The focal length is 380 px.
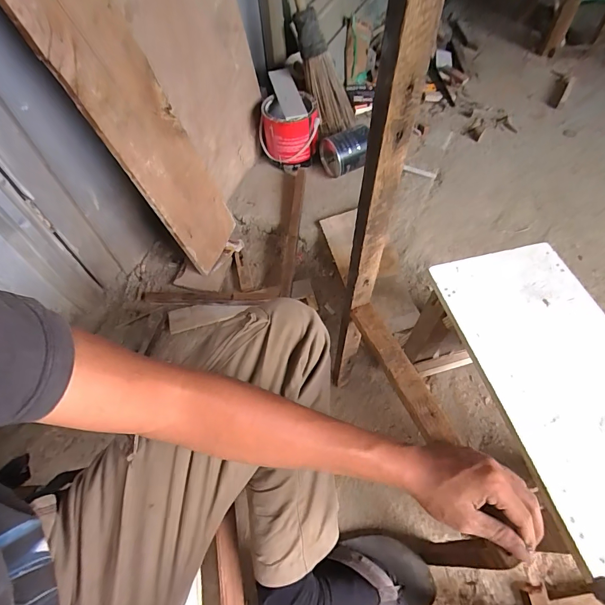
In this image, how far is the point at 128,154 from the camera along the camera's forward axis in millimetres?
696

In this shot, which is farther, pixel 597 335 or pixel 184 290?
pixel 184 290

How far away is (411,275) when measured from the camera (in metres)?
0.922

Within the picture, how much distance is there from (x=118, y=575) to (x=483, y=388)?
68.2cm

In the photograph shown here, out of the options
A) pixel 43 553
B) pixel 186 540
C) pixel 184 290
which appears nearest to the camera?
pixel 43 553

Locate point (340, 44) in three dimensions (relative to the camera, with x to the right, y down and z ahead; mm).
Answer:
(136, -926, 1377)

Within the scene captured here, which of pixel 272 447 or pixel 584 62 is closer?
pixel 272 447

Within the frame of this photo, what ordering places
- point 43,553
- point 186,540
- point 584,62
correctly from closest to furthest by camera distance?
point 43,553, point 186,540, point 584,62

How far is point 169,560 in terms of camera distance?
0.363m

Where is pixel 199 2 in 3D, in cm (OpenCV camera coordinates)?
(-22.0, -63.9, 81.6)

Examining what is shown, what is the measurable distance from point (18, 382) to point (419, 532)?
650 millimetres

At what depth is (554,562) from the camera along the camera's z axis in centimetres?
62.1

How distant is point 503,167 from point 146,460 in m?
1.154

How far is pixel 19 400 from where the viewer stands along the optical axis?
247mm

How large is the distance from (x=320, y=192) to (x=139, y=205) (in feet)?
1.620

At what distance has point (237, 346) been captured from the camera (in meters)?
0.463

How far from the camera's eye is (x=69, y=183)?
30.39 inches

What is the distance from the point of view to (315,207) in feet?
3.451

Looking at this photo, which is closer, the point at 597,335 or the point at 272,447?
the point at 272,447

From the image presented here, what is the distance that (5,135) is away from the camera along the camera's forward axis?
25.69 inches

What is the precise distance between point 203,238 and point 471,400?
68.4 cm

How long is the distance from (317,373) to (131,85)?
0.608m

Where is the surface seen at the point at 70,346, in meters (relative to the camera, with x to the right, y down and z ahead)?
(-0.172, 0.033, 0.279)
